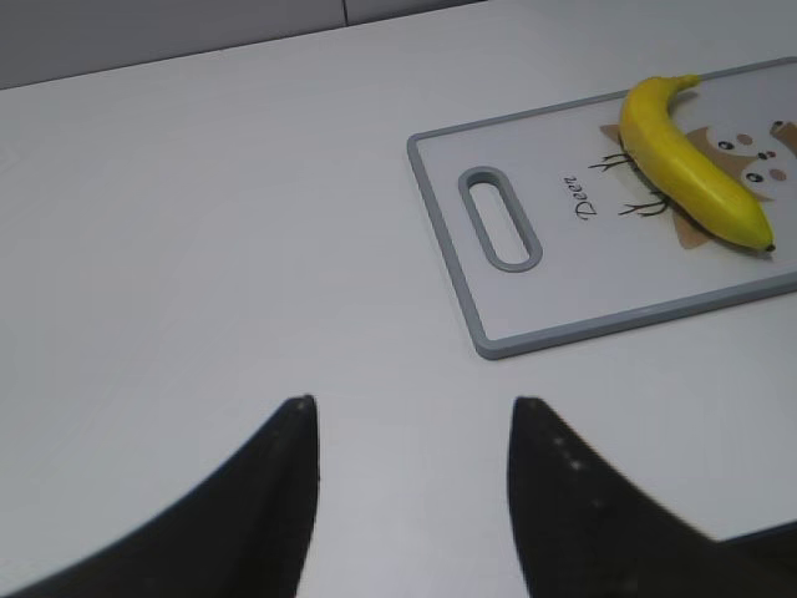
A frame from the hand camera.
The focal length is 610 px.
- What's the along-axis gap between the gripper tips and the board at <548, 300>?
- 27.2 centimeters
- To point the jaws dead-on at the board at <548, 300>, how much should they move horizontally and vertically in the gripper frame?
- 9.3 centimeters to the right; 8.1 centimeters down
